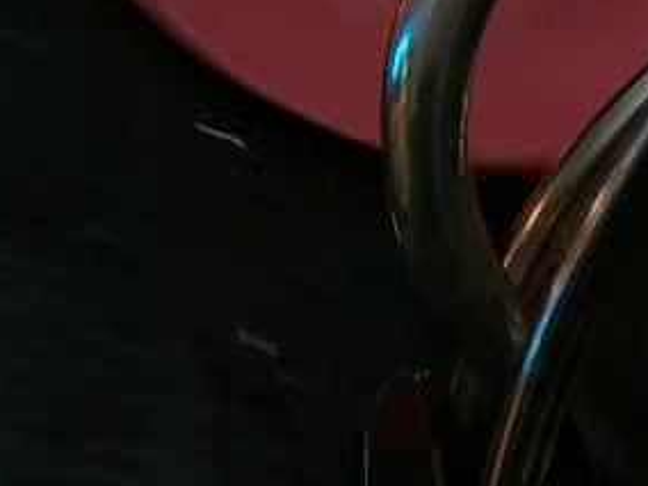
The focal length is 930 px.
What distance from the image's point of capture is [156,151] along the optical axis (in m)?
0.212

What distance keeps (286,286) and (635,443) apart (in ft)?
0.341

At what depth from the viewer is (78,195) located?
7.95 inches

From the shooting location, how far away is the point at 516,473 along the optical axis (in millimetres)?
72

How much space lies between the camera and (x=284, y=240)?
0.690ft

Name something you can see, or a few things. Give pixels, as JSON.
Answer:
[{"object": "wire handle", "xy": [432, 81]}]

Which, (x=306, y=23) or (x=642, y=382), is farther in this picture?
(x=306, y=23)

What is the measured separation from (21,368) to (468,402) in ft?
0.404

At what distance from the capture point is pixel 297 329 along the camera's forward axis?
0.201 metres

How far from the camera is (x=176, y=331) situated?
19.4 cm

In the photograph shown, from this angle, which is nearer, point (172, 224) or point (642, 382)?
point (642, 382)

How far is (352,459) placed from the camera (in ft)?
0.263

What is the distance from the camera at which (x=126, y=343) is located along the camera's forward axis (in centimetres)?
18.9

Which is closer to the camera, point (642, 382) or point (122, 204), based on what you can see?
point (642, 382)

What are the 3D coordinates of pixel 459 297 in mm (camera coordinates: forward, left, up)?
(76, -11, -4)

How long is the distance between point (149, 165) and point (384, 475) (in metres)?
0.145

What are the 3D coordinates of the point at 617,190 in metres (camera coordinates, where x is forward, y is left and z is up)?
(0.066, -0.021, 0.004)

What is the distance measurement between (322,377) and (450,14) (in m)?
0.131
